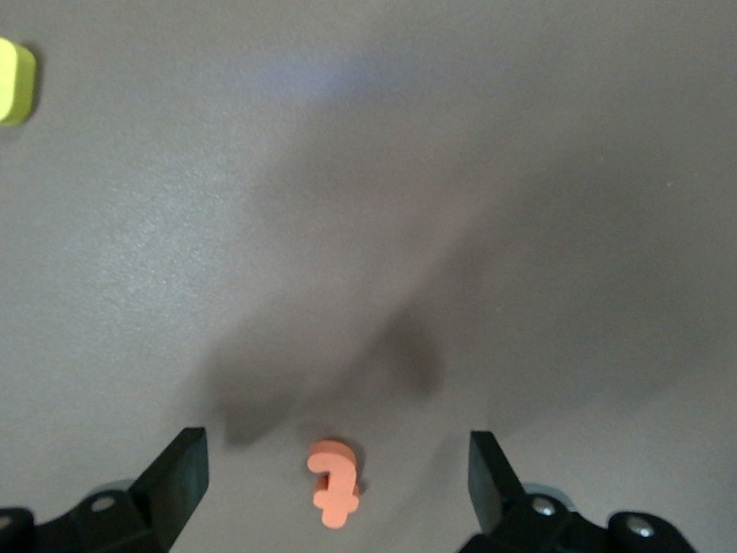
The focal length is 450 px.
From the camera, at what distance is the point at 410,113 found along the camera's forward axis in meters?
0.141

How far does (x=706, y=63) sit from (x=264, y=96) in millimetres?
140

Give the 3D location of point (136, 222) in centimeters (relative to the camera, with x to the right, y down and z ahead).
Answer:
(-7.7, -1.8, 14.6)

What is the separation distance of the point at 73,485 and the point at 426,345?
5.55 inches

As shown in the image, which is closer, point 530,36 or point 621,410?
point 530,36

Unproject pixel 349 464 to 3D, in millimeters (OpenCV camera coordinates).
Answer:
(-8, 64, 153)

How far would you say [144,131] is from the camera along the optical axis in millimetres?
140

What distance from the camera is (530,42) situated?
0.138 meters

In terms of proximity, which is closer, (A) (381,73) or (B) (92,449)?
(A) (381,73)

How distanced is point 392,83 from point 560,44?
54 millimetres

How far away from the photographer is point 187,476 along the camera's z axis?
13.3cm

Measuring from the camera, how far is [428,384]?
15.9 cm

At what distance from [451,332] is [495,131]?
68mm

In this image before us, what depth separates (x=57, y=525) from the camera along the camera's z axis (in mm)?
104

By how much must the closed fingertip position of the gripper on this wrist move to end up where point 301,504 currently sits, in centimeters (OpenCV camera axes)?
(-1.6, 2.5, 0.3)

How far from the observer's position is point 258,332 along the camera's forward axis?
15.4 centimetres

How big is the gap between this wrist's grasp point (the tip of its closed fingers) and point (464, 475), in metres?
0.048

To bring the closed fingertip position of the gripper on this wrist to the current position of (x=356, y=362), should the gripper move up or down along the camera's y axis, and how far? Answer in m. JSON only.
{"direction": "up", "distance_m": 0.030}

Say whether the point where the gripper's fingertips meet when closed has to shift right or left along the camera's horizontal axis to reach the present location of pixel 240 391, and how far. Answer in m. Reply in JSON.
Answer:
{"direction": "left", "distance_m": 0.036}

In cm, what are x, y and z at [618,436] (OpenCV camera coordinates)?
(9.3, 5.9, 16.6)

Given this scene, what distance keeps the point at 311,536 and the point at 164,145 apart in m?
0.151

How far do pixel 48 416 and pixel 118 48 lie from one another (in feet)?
0.420

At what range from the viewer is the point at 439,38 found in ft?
0.448

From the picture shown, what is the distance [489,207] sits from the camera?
0.147 metres

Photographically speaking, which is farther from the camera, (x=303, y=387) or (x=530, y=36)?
(x=303, y=387)
